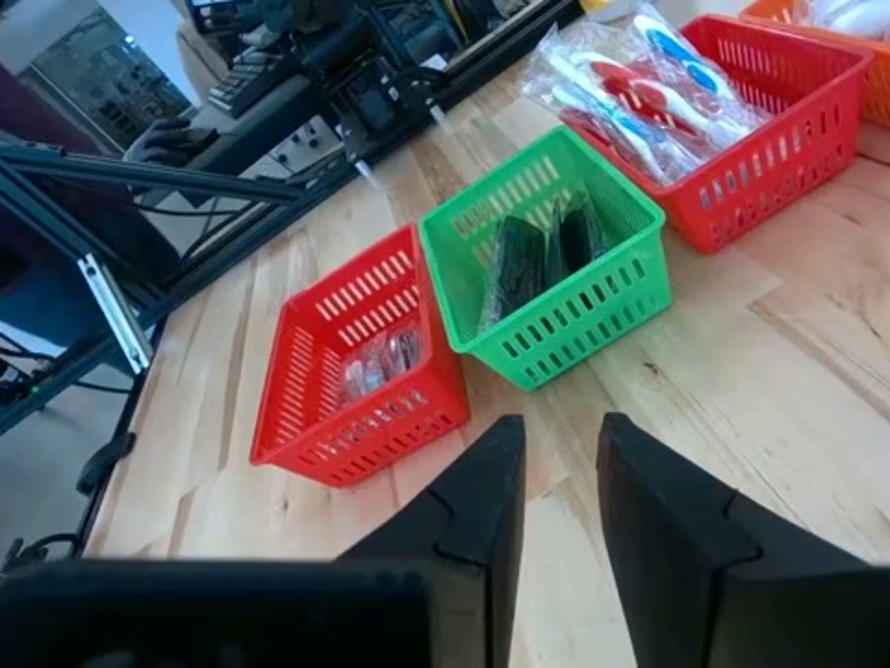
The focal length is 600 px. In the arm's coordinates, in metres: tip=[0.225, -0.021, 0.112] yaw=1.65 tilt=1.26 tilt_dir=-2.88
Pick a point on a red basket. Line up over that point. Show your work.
Red basket: pixel (332, 438)
Spot straight below the gripper: below the picture
Gap right in the picture ≈ -0.164 m
Gap up in the picture ≈ 0.126 m
Picture right, in the arm's axes = (cos(yaw), sin(yaw)) = (cos(1.65), sin(1.65)) = (-0.079, 0.997)
Picture up, in the arm's axes = (-sin(yaw), cos(yaw)) = (-0.997, -0.079)
Move = gap right × picture right + gap up × picture up = -0.164 × (-0.079, 0.997) + 0.126 × (-0.997, -0.079) = (-0.113, -0.173) m
Target = tip + move = (0.225, -0.021) + (-0.113, -0.173) = (0.112, -0.194) m
Distance to move = √((-0.113)² + (-0.173)²) = 0.207 m
Lined up before the move (within 0.02 m)? 0.207 ≥ 0.02, so no
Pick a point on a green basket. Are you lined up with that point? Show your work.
Green basket: pixel (612, 295)
Spot straight below the gripper: below the picture
Gap right in the picture ≈ -0.008 m
Gap up in the picture ≈ 0.155 m
Picture right, in the arm's axes = (cos(yaw), sin(yaw)) = (cos(1.65), sin(1.65)) = (-0.079, 0.997)
Picture up, in the arm's axes = (-sin(yaw), cos(yaw)) = (-0.997, -0.079)
Move = gap right × picture right + gap up × picture up = -0.008 × (-0.079, 0.997) + 0.155 × (-0.997, -0.079) = (-0.154, -0.020) m
Target = tip + move = (0.225, -0.021) + (-0.154, -0.020) = (0.071, -0.041) m
Distance to move = √((-0.154)² + (-0.020)²) = 0.155 m
Lined up (within 0.02 m)? 0.155 ≥ 0.02, so no
